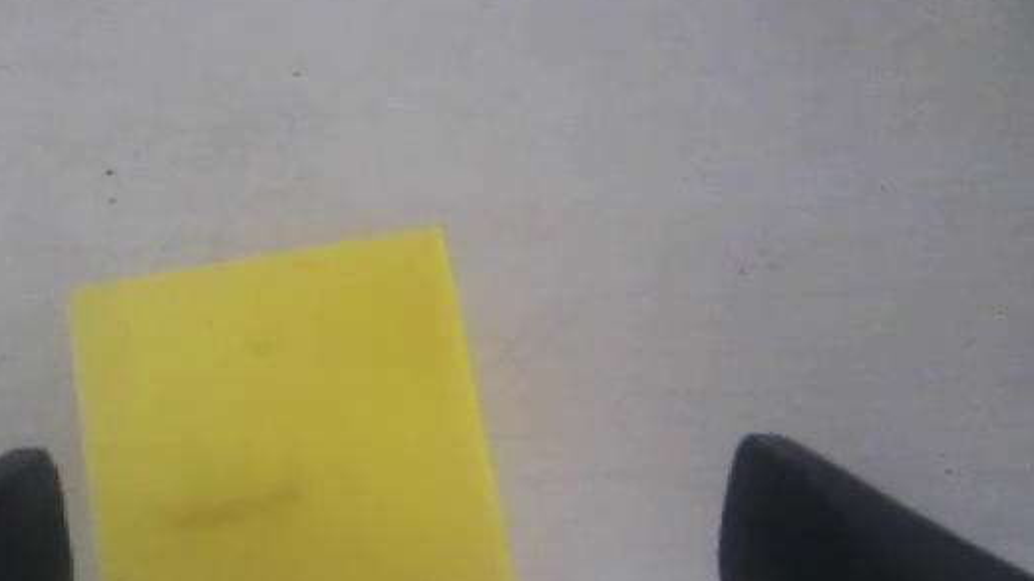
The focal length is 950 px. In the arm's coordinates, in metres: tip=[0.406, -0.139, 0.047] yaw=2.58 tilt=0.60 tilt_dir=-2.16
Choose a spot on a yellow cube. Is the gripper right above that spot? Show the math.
Yellow cube: at (287, 450)
Where the gripper would land: (378, 551)
Offset right in the picture ≈ -0.015 m
Offset up in the picture ≈ 0.016 m
Picture right, in the arm's axes = (cos(yaw), sin(yaw)) = (cos(2.58), sin(2.58)) = (-0.846, 0.533)
Picture up, in the arm's axes = (-sin(yaw), cos(yaw)) = (-0.533, -0.846)
Move = offset right · picture right + offset up · picture up = -0.015 · (-0.846, 0.533) + 0.016 · (-0.533, -0.846) = (0.004, -0.022) m
New position = tip + move = (0.406, -0.139) + (0.004, -0.022) = (0.410, -0.161) m
Distance to move = √(0.004² + (-0.022)²) = 0.022 m
Lined up (within 0.02 m)? 0.022 ≥ 0.02, so no
